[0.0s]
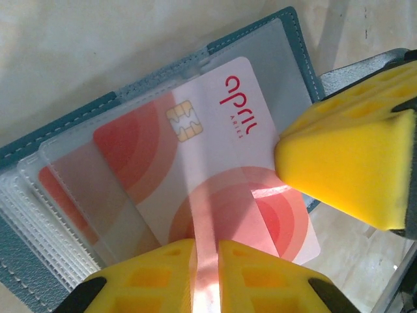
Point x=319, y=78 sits 6.0 inches from the camera.
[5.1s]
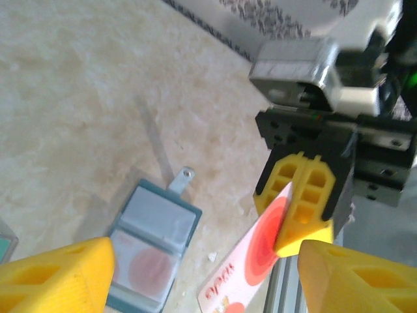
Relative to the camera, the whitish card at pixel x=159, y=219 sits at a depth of 13.9 inches.
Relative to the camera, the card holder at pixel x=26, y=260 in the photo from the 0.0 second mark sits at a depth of 3.0 inches.
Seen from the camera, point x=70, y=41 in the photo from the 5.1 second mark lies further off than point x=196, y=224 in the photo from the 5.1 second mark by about 2.3 inches.
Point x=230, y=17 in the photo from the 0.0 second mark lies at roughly 4.6 inches from the camera.
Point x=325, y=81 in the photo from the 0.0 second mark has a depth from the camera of 6.1 inches.
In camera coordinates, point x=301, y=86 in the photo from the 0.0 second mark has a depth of 5.7 inches.
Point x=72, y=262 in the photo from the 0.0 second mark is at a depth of 3.2 inches.
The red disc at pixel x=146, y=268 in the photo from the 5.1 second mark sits 12.4 inches from the camera.
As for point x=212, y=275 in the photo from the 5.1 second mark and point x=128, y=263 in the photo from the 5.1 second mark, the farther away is point x=128, y=263 in the photo from the 5.1 second mark.
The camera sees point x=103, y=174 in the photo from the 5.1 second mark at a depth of 14.0 inches.
